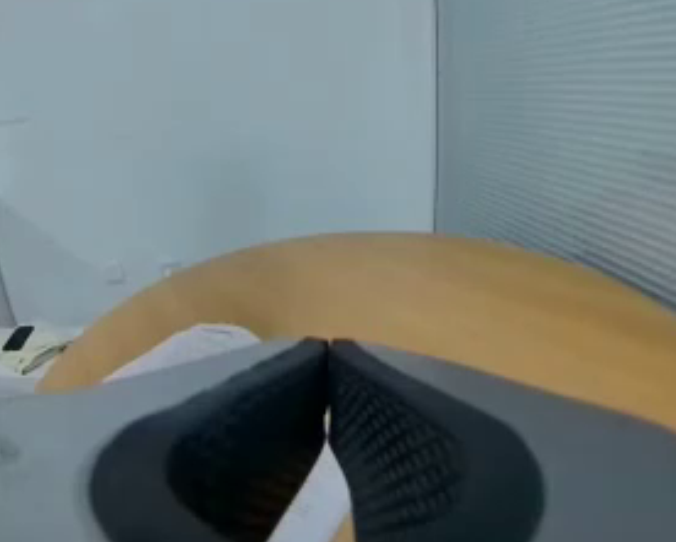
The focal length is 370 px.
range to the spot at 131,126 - 1.31 metres
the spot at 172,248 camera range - 1.58 metres
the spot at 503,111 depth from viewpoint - 0.94 metres
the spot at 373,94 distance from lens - 1.45 metres
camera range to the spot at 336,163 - 1.55 metres
